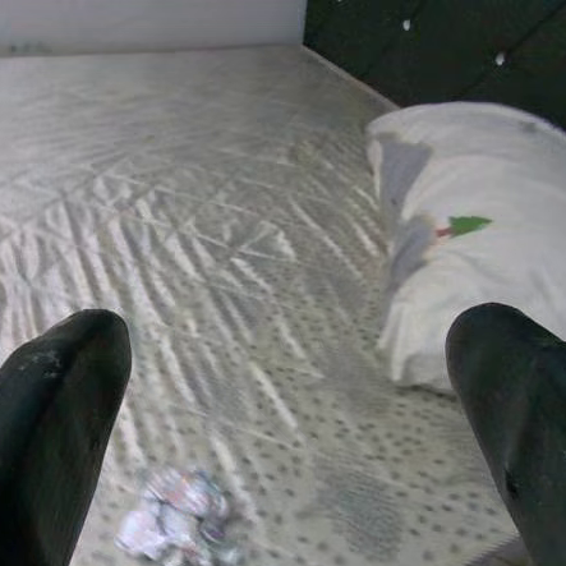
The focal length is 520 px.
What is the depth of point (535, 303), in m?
0.51
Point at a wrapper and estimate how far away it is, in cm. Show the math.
Pixel: (174, 534)
Edge pixels: (118, 533), (229, 510)
Apparent span = √((229 − 118)² + (533 − 510)²) = 113 px
Actual span ≈ 9.1 cm
Distance from the camera = focal length × actual span ÷ apparent span = 520 × 9.1 ÷ 113 = 41.9 cm
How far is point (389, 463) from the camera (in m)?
0.49
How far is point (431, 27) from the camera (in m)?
1.05
